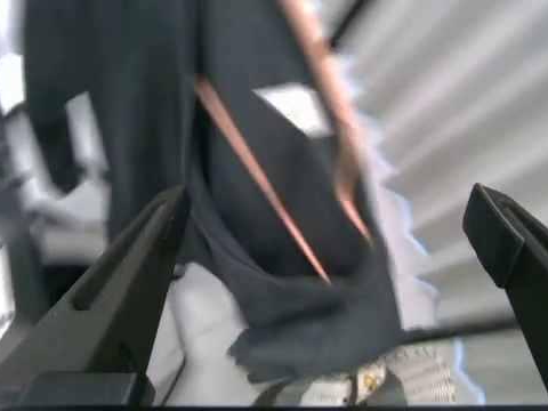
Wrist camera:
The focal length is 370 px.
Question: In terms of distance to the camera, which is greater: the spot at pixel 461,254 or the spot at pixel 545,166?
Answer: the spot at pixel 461,254

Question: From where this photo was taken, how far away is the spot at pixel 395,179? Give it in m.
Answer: 1.52 m

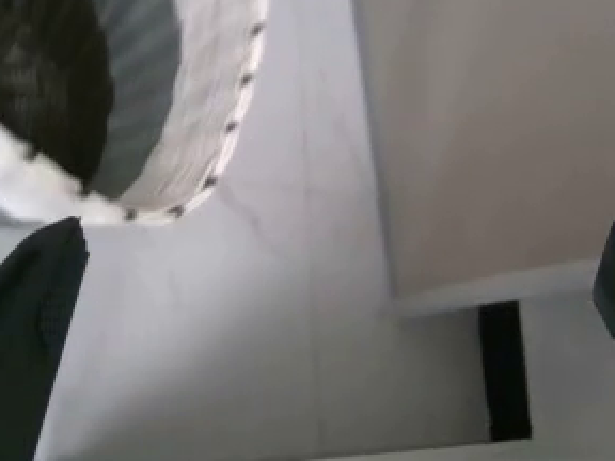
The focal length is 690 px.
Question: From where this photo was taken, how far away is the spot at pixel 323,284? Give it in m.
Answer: 1.08 m

